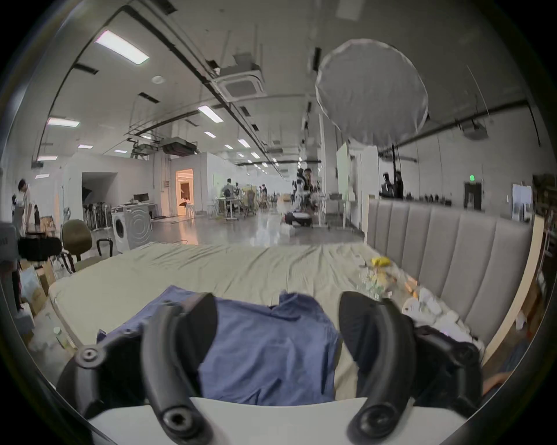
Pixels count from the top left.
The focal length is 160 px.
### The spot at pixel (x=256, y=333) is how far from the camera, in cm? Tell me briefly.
The estimated depth of the spot at pixel (x=256, y=333) from the camera is 40.0 centimetres.

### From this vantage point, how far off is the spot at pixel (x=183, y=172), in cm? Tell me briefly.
From the lens, the spot at pixel (x=183, y=172) is about 592.8 centimetres away.

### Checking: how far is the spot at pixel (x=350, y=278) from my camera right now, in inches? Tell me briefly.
Relative to the camera, the spot at pixel (x=350, y=278) sits at a depth of 26.7 inches.

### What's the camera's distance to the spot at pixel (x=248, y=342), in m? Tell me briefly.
The spot at pixel (x=248, y=342) is at a depth of 0.364 metres.

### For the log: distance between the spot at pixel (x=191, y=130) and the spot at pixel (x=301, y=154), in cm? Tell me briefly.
From the spot at pixel (x=191, y=130) to the spot at pixel (x=301, y=154) it is 475.4 centimetres.

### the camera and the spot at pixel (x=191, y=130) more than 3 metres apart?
yep

